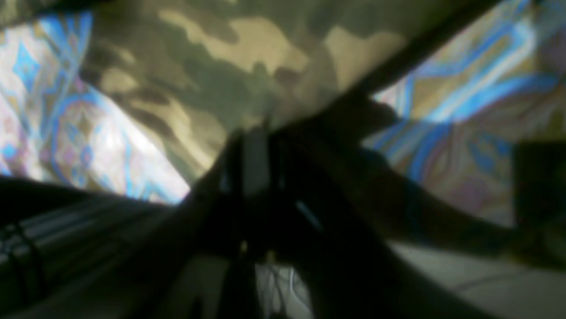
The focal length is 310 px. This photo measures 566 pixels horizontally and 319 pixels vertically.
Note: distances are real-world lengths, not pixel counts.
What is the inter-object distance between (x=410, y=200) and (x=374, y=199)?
0.047ft

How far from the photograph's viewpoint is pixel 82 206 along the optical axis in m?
0.311

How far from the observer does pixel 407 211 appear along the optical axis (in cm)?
13.4

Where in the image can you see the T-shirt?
(218, 46)

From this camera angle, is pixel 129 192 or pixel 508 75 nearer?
pixel 508 75

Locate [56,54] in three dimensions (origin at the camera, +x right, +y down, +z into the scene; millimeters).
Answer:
(-158, -74, 210)

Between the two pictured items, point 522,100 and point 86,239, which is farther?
point 86,239

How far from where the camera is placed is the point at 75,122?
213mm

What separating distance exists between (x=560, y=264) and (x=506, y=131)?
0.173 ft

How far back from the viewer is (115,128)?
19.7 centimetres

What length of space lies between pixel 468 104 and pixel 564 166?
0.037m

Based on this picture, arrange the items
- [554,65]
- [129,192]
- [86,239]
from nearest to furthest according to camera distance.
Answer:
[554,65], [129,192], [86,239]

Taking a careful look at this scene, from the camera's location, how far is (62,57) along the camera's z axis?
208 millimetres

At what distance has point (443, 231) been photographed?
0.427ft

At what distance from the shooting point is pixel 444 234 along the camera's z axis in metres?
0.130

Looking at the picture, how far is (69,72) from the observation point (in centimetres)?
20.8

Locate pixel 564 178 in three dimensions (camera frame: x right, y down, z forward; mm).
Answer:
(96, 7, 112)

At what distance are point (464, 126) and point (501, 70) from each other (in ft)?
0.070
